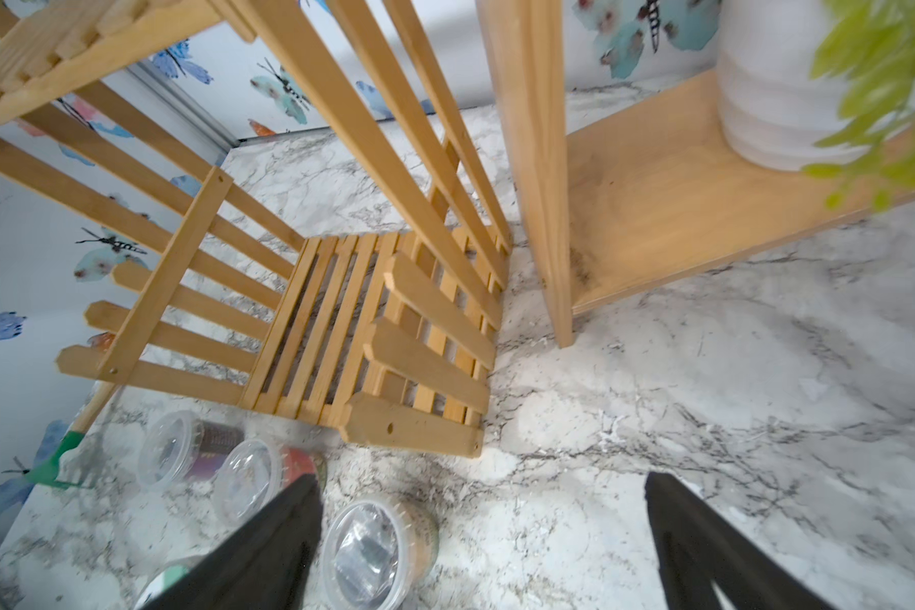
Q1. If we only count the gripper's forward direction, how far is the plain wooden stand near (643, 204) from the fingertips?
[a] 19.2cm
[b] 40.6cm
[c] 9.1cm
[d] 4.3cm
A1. [a]

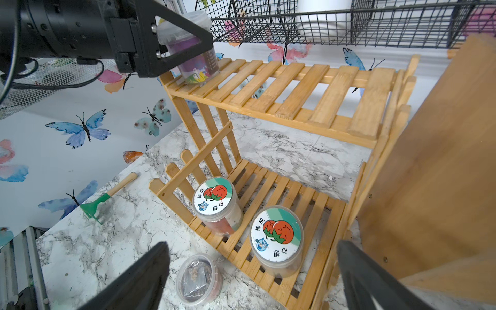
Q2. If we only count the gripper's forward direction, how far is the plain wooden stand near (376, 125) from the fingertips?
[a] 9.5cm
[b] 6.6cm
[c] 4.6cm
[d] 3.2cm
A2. [b]

